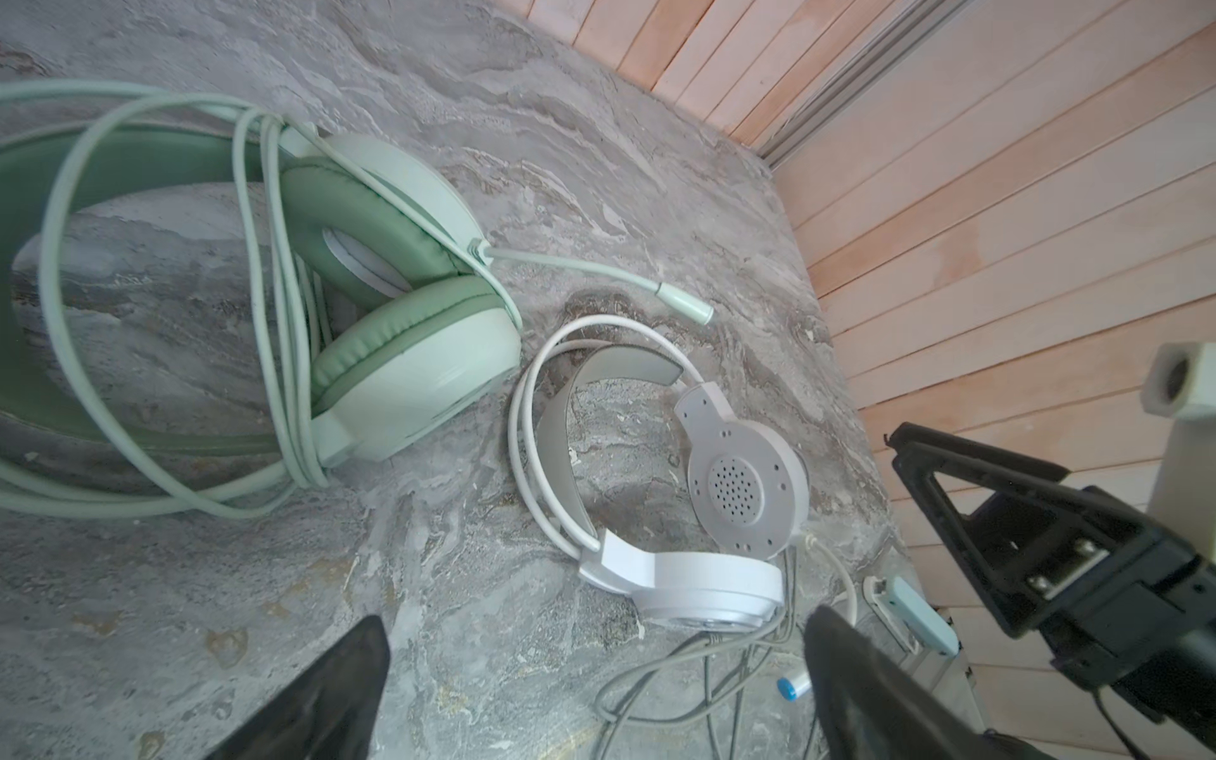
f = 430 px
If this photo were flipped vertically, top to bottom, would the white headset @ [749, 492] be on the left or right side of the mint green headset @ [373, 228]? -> Right
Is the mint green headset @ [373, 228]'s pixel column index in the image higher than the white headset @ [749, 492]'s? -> No
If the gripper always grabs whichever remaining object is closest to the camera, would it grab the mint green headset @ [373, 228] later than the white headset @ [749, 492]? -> No
